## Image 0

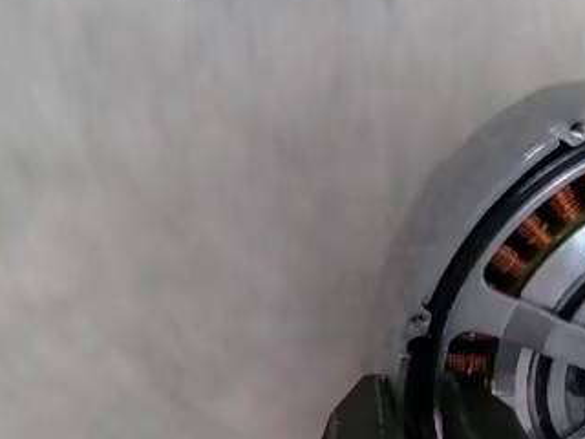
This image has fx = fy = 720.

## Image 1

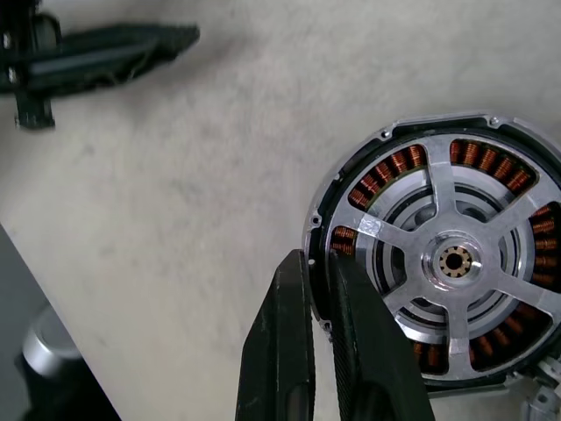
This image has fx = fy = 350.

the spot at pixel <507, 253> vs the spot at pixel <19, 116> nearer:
spot at pixel <507, 253>
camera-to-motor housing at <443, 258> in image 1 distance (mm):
92
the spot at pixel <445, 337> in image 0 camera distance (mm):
91
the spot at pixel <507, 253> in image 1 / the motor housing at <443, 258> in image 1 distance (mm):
19
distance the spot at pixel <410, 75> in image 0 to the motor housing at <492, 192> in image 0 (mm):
42
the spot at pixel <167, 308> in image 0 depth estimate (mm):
114
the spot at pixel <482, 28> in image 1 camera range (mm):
127
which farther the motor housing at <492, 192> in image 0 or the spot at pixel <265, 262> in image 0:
spot at pixel <265, 262> in image 0
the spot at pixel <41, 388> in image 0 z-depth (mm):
108
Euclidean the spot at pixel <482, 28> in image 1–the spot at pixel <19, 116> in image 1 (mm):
202
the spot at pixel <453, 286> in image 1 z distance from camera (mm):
92
